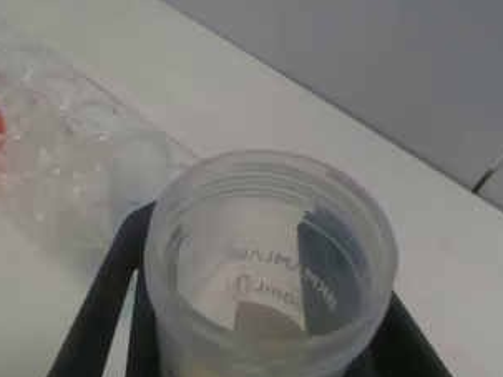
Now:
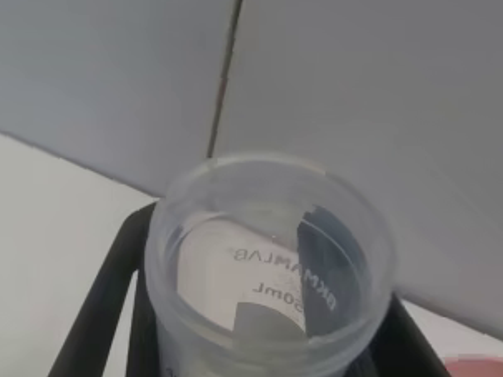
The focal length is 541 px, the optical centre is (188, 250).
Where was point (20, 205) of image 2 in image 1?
[303, 145]
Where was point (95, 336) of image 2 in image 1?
on the gripper
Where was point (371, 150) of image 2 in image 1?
out of view
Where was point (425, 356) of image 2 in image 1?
on the gripper
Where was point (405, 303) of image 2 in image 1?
out of view
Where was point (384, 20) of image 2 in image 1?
out of view
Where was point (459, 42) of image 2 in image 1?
out of view
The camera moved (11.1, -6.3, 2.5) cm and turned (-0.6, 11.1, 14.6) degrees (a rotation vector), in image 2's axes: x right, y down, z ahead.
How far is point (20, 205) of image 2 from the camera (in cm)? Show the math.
Match in image 1: (303, 145)
Lens distortion: small
Corrected for the turn = (303, 145) rotated by (0.6, -11.1, -14.6) degrees = (168, 129)
Shift in x = 168 − 20 = 148 px
Pixels from centre = 168 − 188 = -20 px
Depth = (focal length × move right − pixels from centre × move ahead) / shift = (541 × 11.1 − (-20) × 2.5) / 148 = (6005.1 − (-50)) / 148 = 6055.1 / 148 = 40.9 cm
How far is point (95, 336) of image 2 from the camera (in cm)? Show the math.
Match in image 1: it moves with the camera, so can't triangulate
Depth by eye ≈ 9.0 cm
